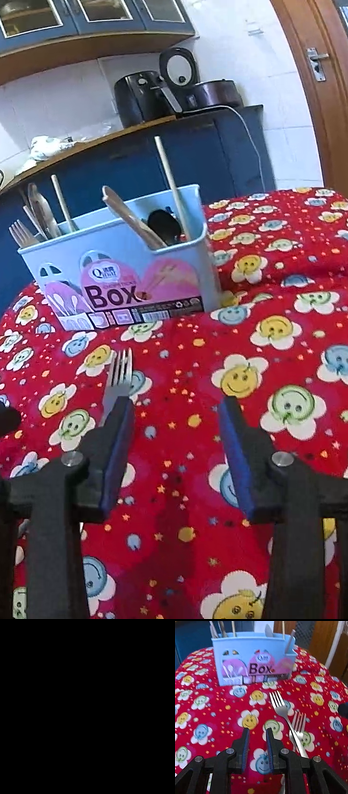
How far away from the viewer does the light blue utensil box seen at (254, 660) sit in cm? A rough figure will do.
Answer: 20 cm
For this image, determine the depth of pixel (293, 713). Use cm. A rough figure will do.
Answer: 19 cm
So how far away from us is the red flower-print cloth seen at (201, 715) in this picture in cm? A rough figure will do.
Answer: 17 cm
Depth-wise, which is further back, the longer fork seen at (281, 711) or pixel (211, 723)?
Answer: the longer fork seen at (281, 711)
